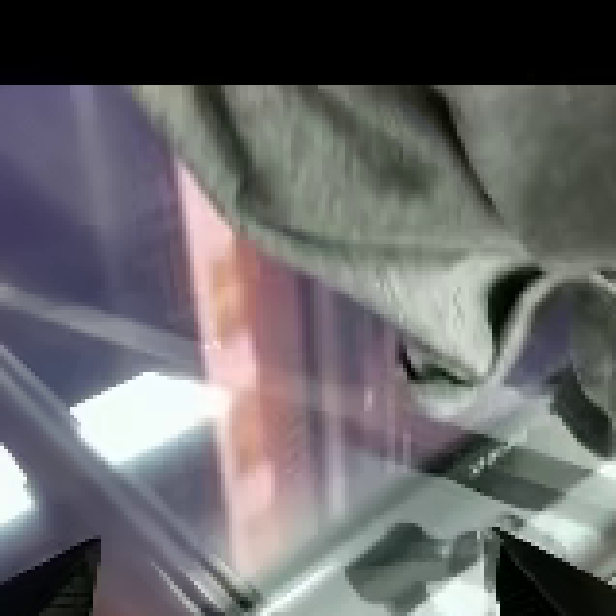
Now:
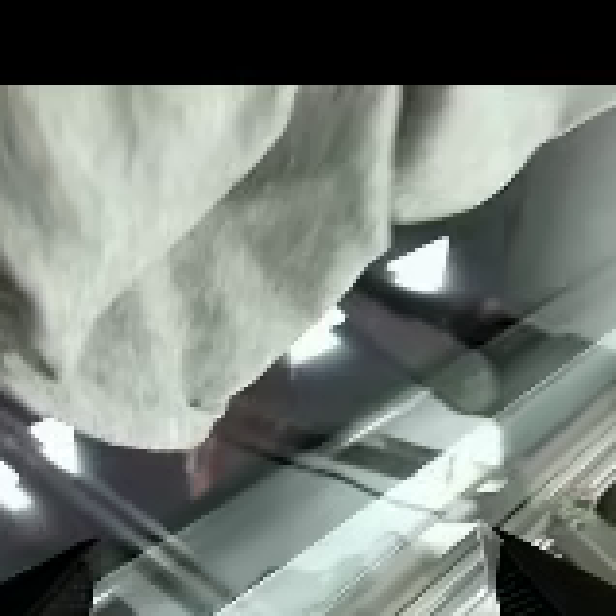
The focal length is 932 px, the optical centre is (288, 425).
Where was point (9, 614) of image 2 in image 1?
on the gripper
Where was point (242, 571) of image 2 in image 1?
out of view
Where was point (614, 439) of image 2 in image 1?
out of view
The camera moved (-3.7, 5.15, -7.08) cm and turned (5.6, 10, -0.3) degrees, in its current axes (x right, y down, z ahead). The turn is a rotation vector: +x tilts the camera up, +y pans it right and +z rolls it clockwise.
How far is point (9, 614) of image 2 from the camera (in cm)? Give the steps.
In image 1: it moves with the camera, so can't triangulate
Estimated depth ≈ 10.0 cm
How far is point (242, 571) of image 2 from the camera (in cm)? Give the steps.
In image 1: out of view, so can't triangulate
Estimated depth ≈ 32.3 cm
